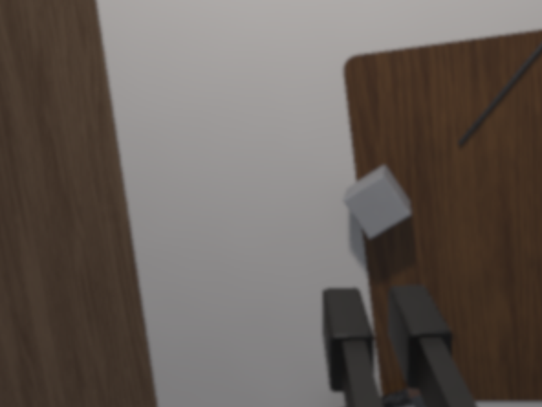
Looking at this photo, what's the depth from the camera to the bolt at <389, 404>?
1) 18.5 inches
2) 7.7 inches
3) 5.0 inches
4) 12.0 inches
1
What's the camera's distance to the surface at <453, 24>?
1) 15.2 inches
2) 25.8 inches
1
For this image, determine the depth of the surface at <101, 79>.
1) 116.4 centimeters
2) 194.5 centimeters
1
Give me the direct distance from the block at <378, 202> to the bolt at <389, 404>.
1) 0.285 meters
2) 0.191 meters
2
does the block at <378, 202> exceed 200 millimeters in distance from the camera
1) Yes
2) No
1
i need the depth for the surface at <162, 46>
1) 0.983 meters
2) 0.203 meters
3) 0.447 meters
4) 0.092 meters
3
